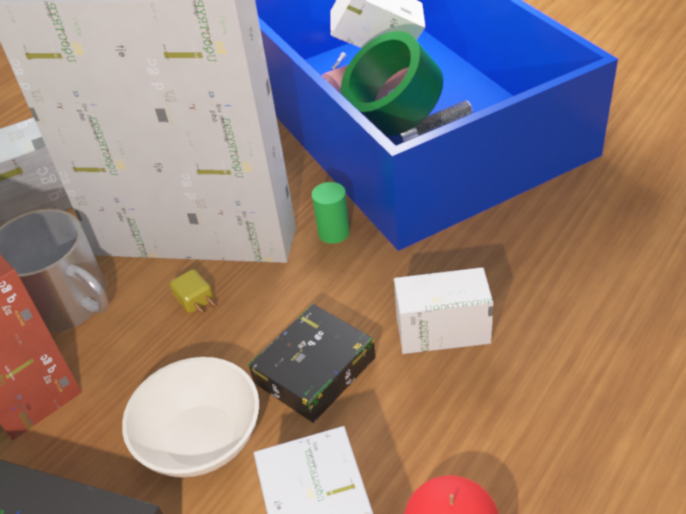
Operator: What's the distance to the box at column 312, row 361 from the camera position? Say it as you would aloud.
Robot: Six hundred eighty millimetres.
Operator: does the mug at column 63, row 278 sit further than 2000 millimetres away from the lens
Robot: Nope.
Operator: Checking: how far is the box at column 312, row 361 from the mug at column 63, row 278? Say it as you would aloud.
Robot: Two hundred forty-four millimetres.
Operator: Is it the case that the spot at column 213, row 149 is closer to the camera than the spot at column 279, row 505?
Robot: Nope.
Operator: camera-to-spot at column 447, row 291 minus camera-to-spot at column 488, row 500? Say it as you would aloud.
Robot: One hundred thirty-four millimetres.
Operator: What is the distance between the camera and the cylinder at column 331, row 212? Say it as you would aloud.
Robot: Seven hundred ninety-one millimetres.
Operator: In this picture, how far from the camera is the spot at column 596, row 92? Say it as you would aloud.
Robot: Eight hundred nine millimetres.
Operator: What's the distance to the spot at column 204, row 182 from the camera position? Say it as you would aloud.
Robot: Seven hundred forty-four millimetres.
